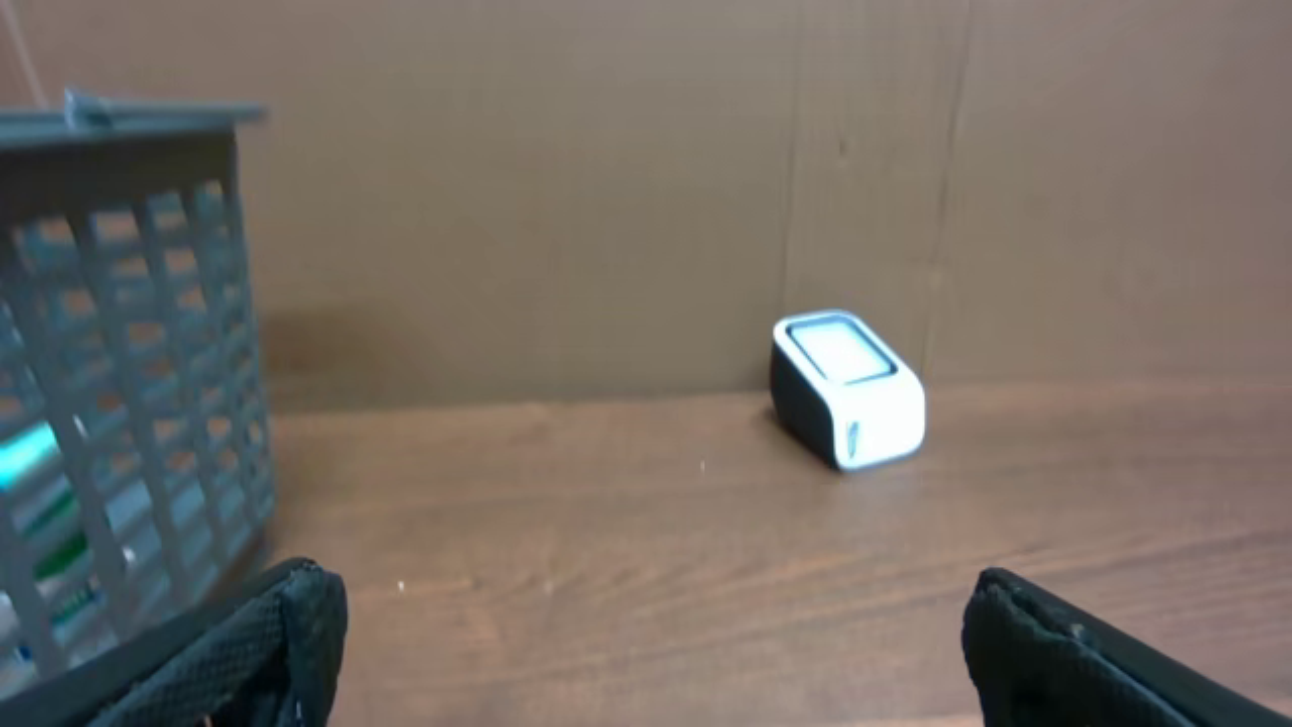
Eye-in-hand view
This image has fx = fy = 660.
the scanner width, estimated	0.119 metres.
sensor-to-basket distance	0.272 metres.
